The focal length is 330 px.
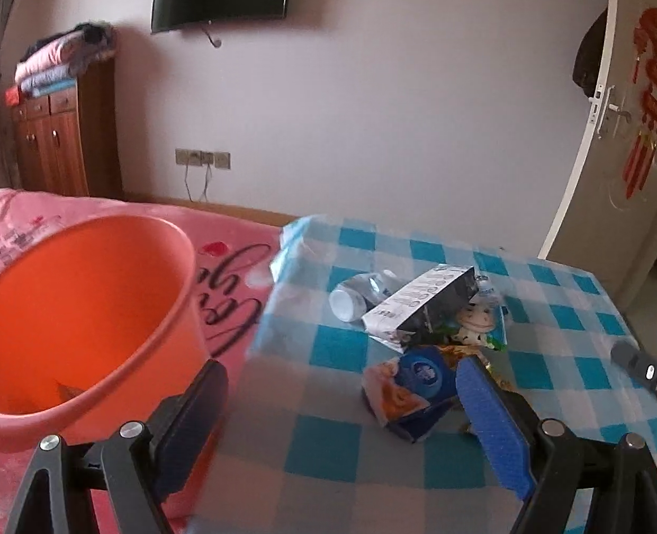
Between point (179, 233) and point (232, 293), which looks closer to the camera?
point (179, 233)

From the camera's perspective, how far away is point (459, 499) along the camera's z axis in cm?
20.0

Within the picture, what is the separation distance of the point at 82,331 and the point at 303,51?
55.75 inches

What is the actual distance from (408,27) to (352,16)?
24.6 centimetres

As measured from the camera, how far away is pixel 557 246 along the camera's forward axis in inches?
42.07

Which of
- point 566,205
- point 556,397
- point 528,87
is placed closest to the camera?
point 556,397

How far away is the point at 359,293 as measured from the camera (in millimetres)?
357

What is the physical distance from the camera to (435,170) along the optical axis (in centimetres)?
142.3

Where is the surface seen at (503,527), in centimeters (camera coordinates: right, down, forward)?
(14.3, 21.5, 17.4)

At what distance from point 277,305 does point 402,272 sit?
188 mm

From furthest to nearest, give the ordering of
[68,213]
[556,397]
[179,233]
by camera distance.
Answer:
[68,213], [556,397], [179,233]

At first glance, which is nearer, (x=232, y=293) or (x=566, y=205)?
(x=232, y=293)

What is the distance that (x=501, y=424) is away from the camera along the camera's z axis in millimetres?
73

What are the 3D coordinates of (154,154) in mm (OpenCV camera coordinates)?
(-1023, -657, 1630)

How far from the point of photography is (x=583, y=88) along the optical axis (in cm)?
95.5

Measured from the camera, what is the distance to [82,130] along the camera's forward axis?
1.29 meters

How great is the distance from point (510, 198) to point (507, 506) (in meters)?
1.54

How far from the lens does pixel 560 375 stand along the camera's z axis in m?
0.31

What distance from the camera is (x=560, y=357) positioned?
1.098ft

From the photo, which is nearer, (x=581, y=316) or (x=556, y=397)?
(x=556, y=397)

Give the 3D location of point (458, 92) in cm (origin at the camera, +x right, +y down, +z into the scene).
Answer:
(56.0, -76.8, 119.8)

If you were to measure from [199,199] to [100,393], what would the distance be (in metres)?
1.81
